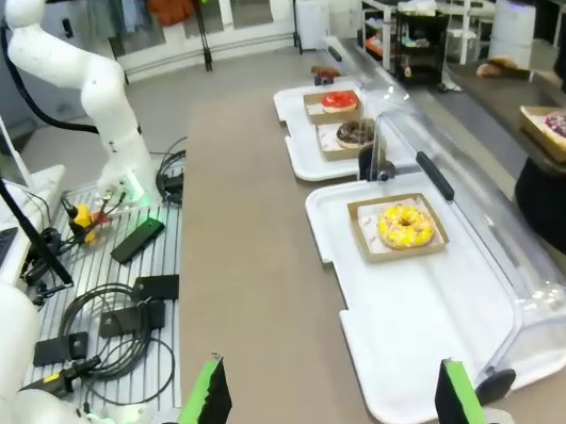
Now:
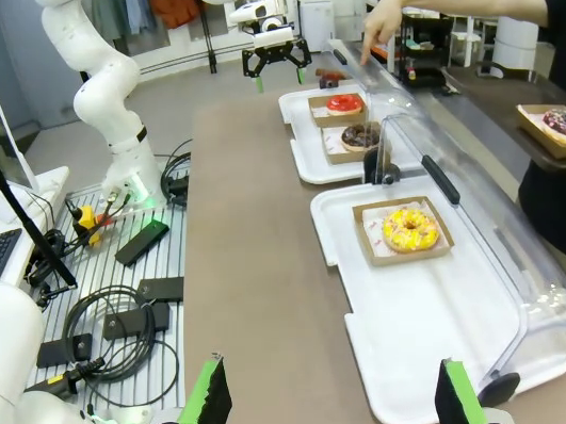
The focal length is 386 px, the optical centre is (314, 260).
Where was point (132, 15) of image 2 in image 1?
[128, 13]
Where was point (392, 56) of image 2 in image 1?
[388, 54]
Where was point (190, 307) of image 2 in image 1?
[185, 305]
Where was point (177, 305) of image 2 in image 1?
[173, 302]
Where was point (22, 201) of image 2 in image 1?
[18, 200]
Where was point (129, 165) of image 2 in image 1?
[124, 163]
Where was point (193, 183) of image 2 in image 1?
[188, 181]
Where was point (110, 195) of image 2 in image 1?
[105, 193]
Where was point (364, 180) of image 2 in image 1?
[358, 177]
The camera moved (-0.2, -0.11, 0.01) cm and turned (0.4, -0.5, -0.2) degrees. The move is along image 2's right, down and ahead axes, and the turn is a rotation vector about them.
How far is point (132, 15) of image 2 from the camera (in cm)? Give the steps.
Same point in image 1: (128, 13)
Lens distortion: too large to triangulate
Depth by eye ≈ 305.2 cm
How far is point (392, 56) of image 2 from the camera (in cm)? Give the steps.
Same point in image 1: (388, 54)
Lens distortion: too large to triangulate
Depth by eye ≈ 300.3 cm
